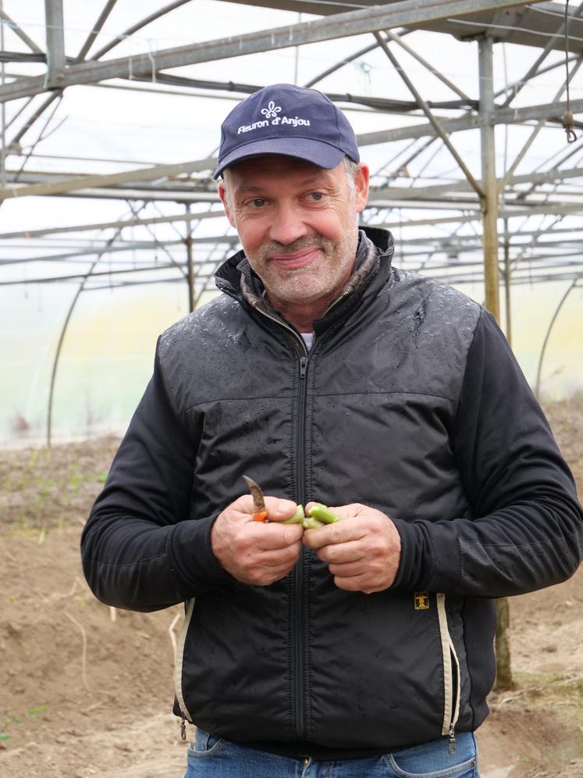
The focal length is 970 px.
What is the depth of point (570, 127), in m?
4.00
